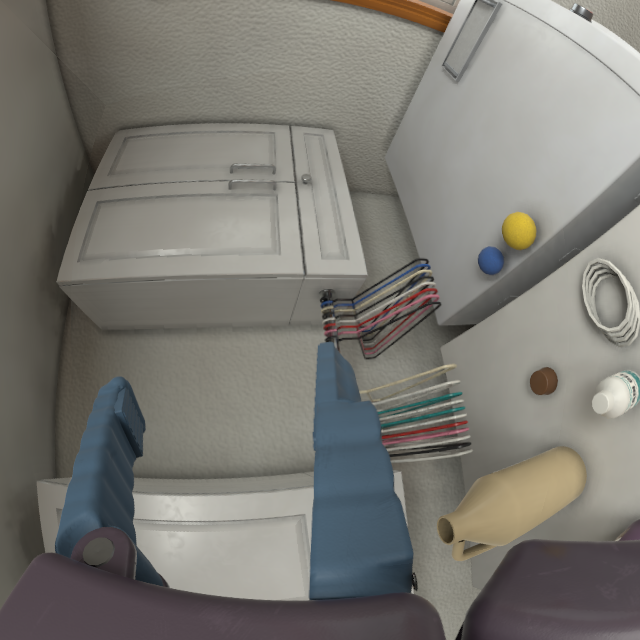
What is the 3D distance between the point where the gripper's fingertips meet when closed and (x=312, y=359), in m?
0.78

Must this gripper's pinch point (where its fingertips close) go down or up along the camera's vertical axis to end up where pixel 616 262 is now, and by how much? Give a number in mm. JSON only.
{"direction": "up", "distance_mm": 116}

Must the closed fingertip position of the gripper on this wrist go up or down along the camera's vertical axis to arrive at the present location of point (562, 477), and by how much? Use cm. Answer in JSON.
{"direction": "down", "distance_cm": 20.8}

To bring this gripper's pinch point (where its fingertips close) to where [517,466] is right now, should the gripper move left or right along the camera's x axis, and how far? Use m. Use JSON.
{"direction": "right", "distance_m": 0.298}

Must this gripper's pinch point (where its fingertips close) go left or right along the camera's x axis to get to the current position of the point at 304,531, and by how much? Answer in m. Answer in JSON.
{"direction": "left", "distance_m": 0.029}

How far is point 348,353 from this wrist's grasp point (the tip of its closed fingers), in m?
0.81

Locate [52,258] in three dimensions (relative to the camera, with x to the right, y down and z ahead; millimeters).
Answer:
(-830, -191, 726)

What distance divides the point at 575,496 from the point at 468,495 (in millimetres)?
213

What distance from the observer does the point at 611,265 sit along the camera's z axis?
1.024ft

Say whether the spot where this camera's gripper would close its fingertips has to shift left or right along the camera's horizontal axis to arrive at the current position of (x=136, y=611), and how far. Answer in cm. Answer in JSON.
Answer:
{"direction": "left", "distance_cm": 3.5}

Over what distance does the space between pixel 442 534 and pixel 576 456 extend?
10.48 inches

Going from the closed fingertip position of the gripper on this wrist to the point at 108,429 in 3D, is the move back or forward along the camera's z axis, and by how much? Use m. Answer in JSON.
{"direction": "back", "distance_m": 0.073}

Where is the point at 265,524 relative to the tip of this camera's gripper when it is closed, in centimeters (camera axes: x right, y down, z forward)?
(-10.0, 34.5, 30.2)

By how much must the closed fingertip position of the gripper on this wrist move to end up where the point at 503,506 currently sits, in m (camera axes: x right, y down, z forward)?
(0.240, 0.213, 0.125)

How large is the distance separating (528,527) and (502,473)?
9.4 cm

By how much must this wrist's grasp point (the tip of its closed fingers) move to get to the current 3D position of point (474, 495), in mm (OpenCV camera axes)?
(212, 211, 164)

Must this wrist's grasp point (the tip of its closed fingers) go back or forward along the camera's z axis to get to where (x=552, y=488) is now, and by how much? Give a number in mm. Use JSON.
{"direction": "forward", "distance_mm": 136}

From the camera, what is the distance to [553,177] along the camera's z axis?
16.31 inches

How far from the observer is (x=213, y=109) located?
0.83 m

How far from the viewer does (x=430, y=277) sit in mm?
644
